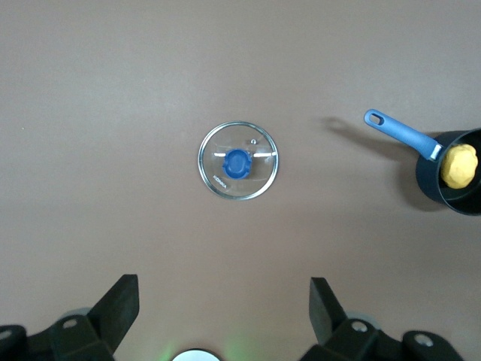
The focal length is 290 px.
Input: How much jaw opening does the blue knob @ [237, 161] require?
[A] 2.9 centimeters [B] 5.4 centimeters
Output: B
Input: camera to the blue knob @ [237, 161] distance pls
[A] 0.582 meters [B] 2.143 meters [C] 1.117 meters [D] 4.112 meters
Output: A
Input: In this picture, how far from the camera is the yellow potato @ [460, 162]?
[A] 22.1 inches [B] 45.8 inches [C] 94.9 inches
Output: A
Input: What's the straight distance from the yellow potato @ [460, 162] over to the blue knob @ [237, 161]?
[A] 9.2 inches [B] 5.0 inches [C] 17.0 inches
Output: C
